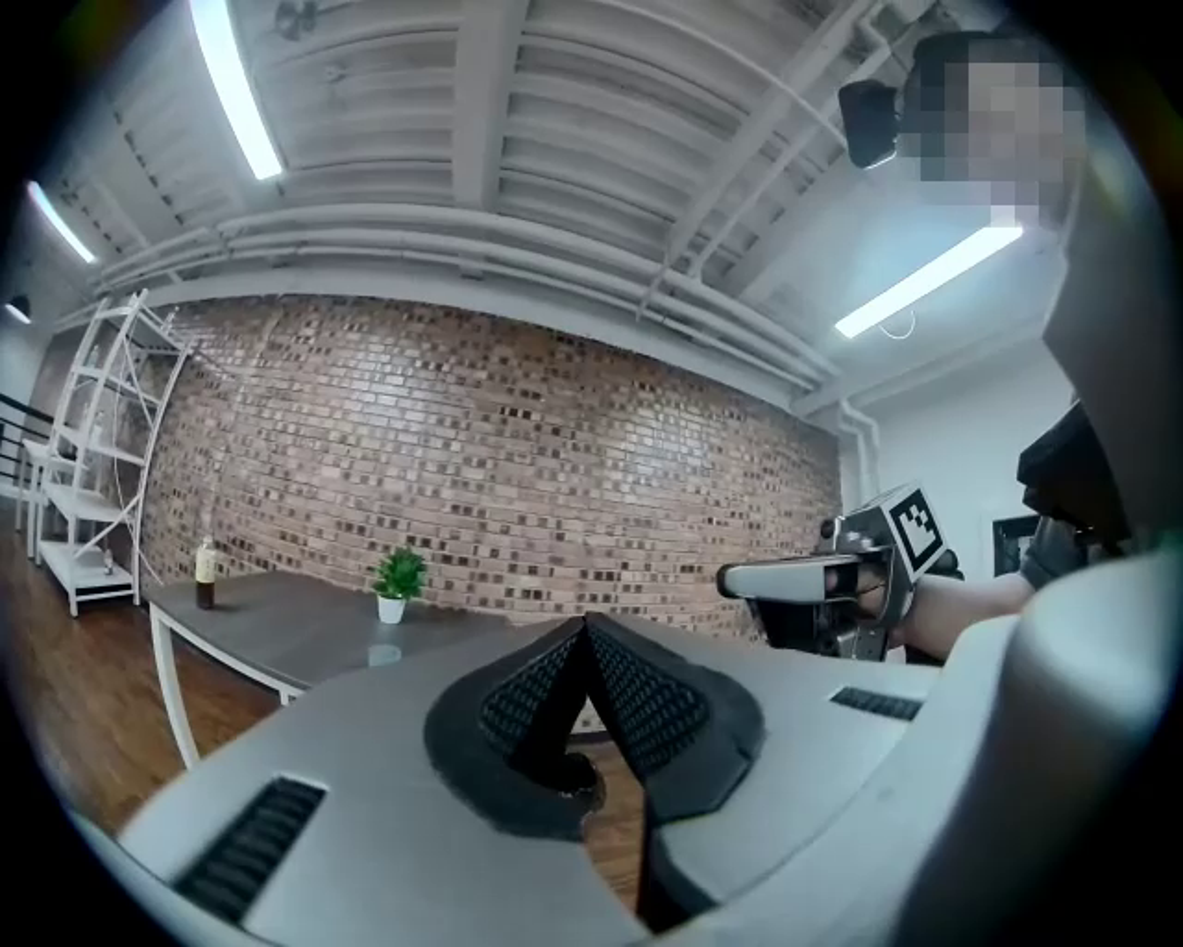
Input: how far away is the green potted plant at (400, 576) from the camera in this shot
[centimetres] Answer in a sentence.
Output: The scene depth at the green potted plant at (400, 576) is 84.7 cm.
